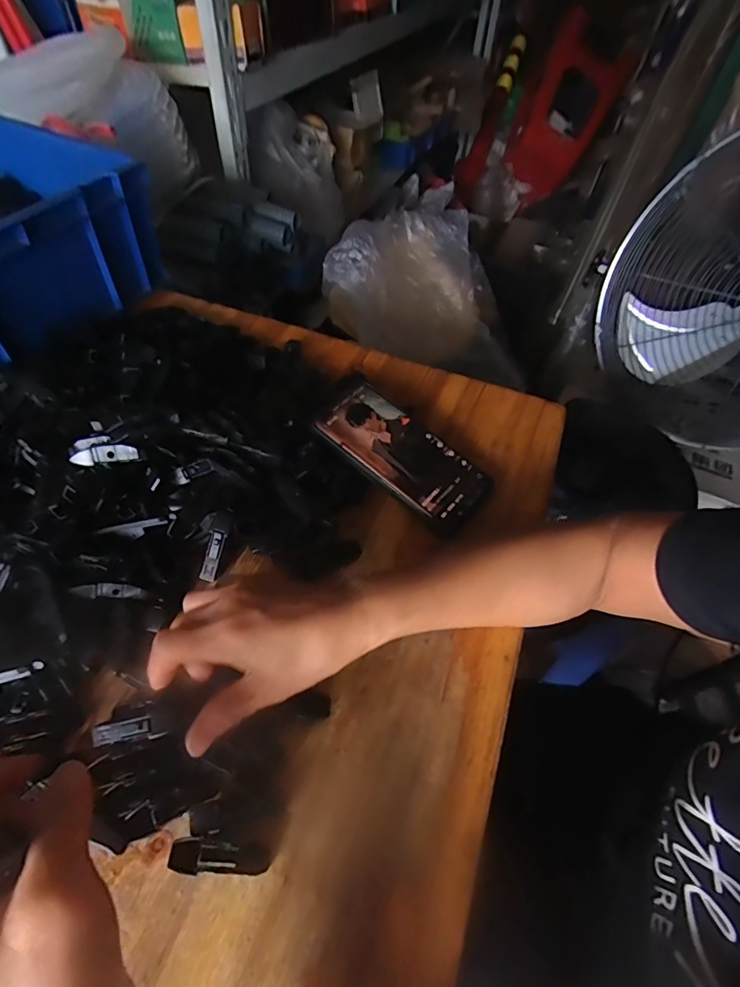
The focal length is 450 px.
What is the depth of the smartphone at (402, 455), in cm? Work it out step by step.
Edge pixels: (330, 400), (475, 514)
Physical size across the line of sight ≈ 16.5 cm
Size in pixels = sqrt((475 - 330)^2 + (514 - 400)^2) = 184 px
Depth = focal length * physical size / size in pixels = 450 * 16.5 / 184 = 40.4 cm
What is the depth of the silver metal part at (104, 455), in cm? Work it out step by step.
Edge pixels: (69, 458), (137, 450)
Physical size across the line of sight ≈ 5.1 cm
Size in pixels = sqrt((137 - 69)^2 + (458 - 450)^2) = 68 px
Depth = focal length * physical size / size in pixels = 450 * 5.1 / 68 = 33.8 cm
